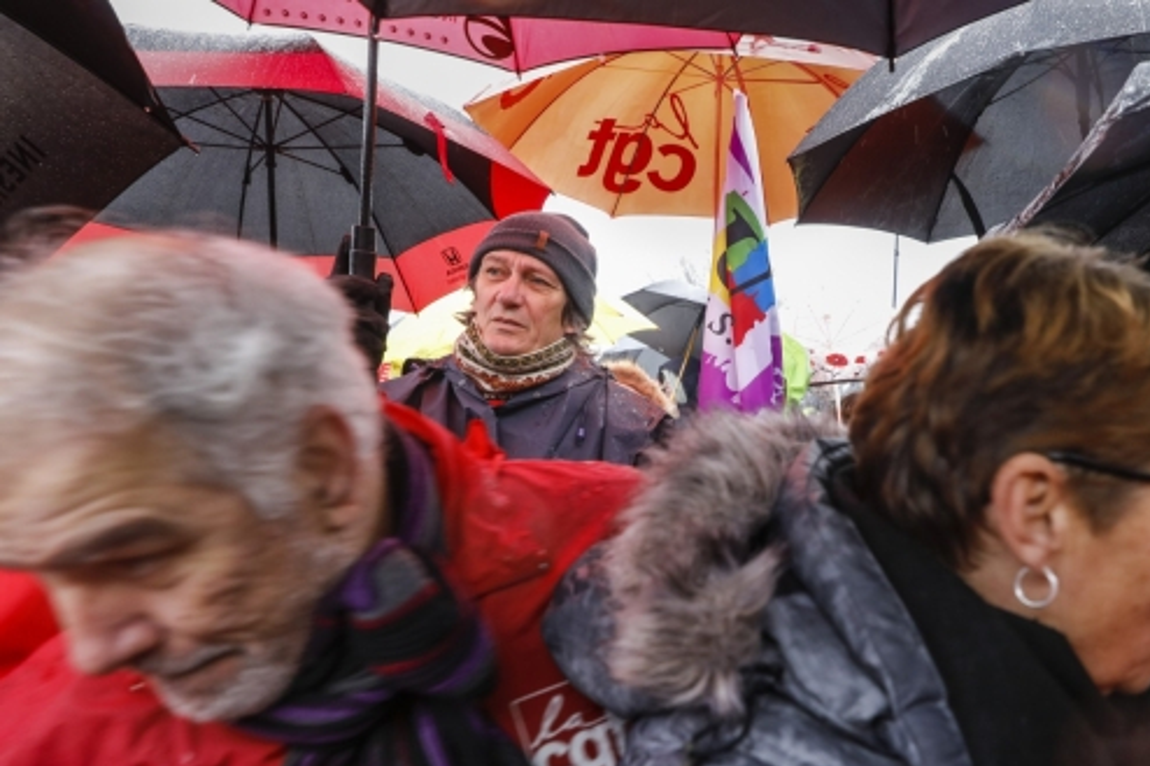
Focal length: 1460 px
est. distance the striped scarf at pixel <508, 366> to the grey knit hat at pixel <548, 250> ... 0.8 feet
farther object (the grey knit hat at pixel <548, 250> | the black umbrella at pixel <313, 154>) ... The black umbrella
